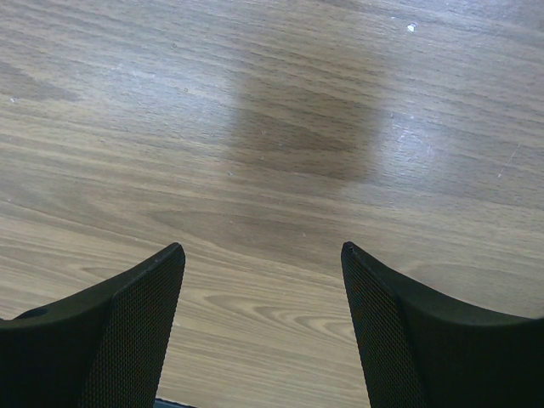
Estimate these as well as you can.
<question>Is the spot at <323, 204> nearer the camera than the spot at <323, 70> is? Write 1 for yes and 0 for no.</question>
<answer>0</answer>
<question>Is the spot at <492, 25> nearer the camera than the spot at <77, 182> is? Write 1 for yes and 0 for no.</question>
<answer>1</answer>
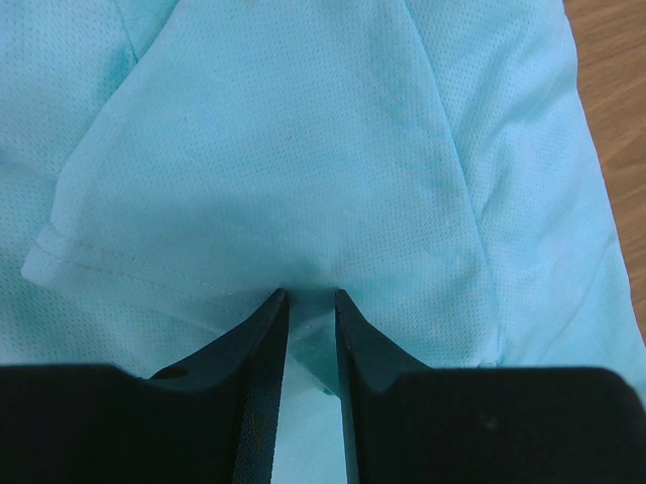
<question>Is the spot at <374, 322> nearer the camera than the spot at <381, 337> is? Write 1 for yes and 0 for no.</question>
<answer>0</answer>
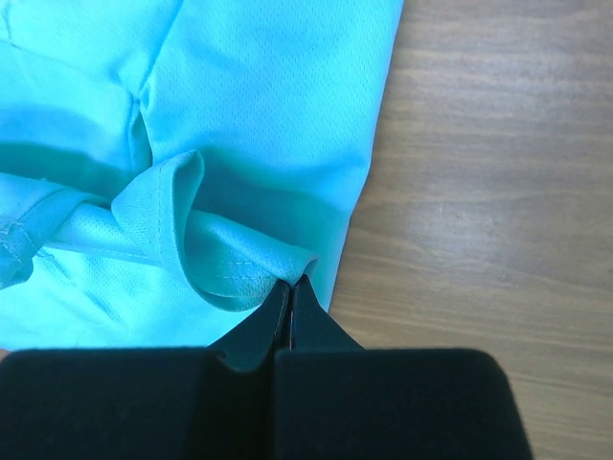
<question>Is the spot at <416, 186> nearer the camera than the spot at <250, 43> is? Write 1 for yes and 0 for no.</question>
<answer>0</answer>
